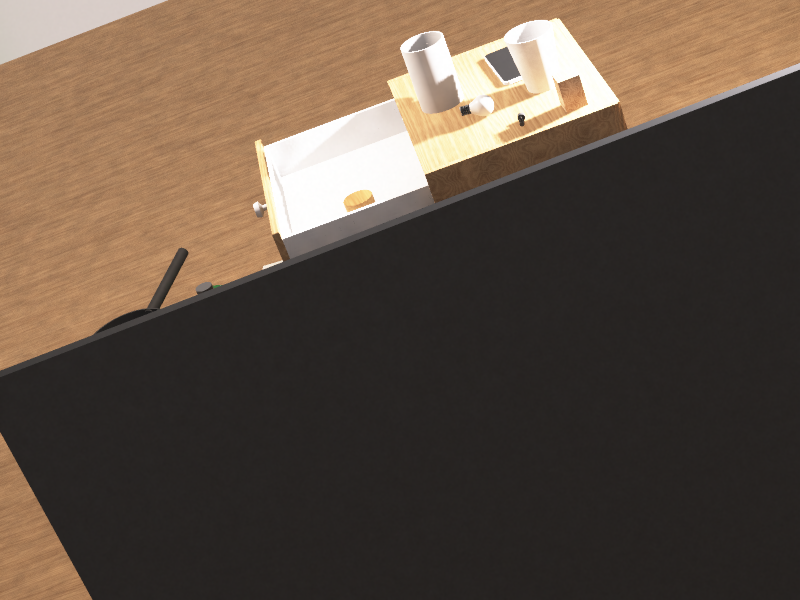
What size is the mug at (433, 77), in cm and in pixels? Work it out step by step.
Real span ≈ 13.8 cm
Endpoints: (419, 34), (445, 110)
Span in pixels = √((445 - 419)² + (110 - 34)²) = 80 px
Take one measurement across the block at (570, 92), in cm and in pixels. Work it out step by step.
Real span ≈ 6.1 cm
Endpoints: (564, 71), (575, 108)
Span in pixels = √((575 - 564)² + (108 - 71)²) = 39 px
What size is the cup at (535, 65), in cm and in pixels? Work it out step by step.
Real span ≈ 11.8 cm
Endpoints: (525, 23), (542, 91)
Span in pixels = √((542 - 525)² + (91 - 23)²) = 70 px
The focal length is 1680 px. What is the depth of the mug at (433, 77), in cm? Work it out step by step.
Distance = focal length · real span / span in pixels = 1680 · 13.8 / 80 = 289.8 cm
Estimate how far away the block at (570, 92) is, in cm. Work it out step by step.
Distance = focal length · real span / span in pixels = 1680 · 6.1 / 39 = 262.8 cm
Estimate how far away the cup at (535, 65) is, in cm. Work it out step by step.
Distance = focal length · real span / span in pixels = 1680 · 11.8 / 70 = 283.2 cm
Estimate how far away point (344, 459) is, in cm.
257.6
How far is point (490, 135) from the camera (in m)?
2.658
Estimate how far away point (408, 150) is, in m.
2.932
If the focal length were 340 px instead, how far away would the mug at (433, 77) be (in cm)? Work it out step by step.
Distance = focal length · real span / span in pixels = 340 · 13.8 / 80 = 58.6 cm
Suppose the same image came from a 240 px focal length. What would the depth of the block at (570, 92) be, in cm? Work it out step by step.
Distance = focal length · real span / span in pixels = 240 · 6.1 / 39 = 37.5 cm
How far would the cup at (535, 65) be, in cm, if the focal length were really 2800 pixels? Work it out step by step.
Distance = focal length · real span / span in pixels = 2800 · 11.8 / 70 = 472.0 cm
